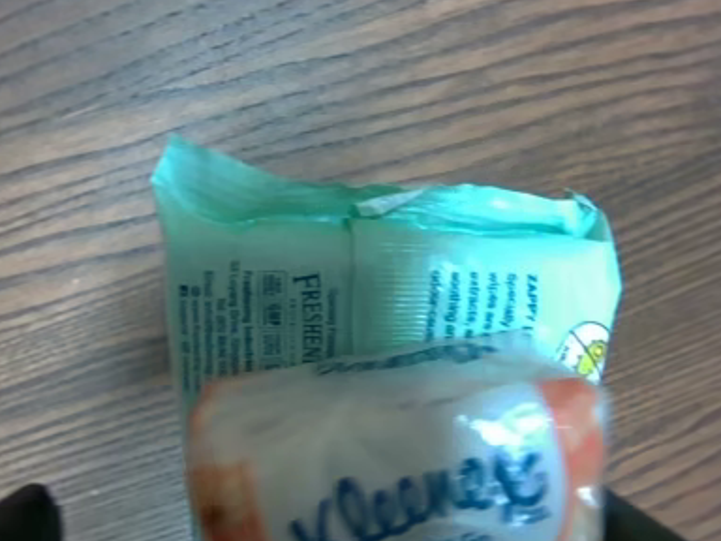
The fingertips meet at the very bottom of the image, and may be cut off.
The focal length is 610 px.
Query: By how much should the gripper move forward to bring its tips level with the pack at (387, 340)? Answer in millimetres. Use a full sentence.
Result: The gripper's remaining advance to be level with the pack is 11 mm.
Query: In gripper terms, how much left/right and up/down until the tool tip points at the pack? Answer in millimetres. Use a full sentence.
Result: The planar move that aligns the end effector with the pack is 14 mm right and 26 mm up.
